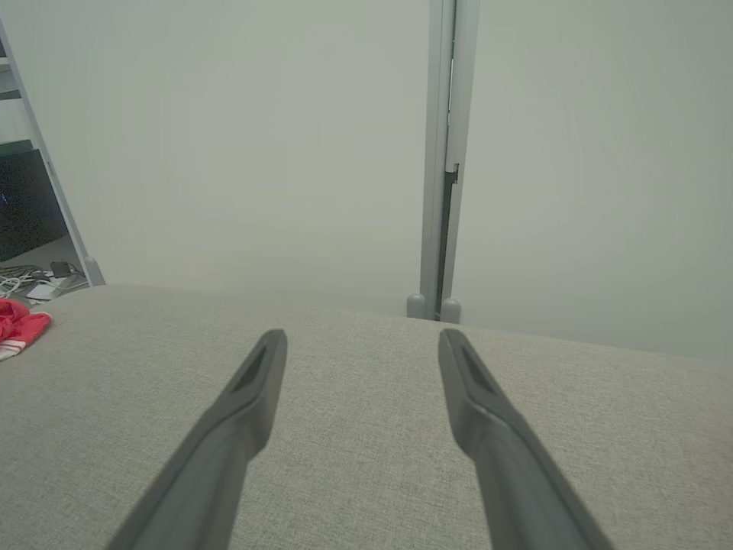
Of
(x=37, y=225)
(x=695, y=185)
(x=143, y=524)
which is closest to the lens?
(x=143, y=524)

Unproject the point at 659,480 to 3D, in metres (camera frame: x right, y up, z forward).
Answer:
(0.205, -0.144, 0.253)

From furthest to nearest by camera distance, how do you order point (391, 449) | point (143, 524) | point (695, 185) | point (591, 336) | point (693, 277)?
point (591, 336) → point (693, 277) → point (695, 185) → point (391, 449) → point (143, 524)

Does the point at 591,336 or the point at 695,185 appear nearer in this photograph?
the point at 695,185

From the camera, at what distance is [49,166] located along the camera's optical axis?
98.2 centimetres

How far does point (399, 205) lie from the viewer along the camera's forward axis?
746mm

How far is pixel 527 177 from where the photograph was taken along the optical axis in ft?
2.139

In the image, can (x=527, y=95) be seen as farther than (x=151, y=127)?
No

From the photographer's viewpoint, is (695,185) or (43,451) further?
(695,185)

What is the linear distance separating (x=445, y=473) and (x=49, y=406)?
363 mm

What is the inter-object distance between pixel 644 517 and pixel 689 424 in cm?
12.2

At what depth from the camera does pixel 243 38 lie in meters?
0.707

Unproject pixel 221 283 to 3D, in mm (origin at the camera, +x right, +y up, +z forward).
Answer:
(-382, -24, 976)

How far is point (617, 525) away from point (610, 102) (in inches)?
22.55

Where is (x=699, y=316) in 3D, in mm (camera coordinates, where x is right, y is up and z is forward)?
(570, -71, 647)

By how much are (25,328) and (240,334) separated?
282 mm

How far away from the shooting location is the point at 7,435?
0.985 ft

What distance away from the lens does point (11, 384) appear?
1.198 ft

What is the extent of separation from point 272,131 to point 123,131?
39.5cm

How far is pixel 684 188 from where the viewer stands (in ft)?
1.917

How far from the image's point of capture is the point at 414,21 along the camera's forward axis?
0.617 meters

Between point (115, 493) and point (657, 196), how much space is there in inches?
30.44

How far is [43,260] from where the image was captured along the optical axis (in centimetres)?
188.4
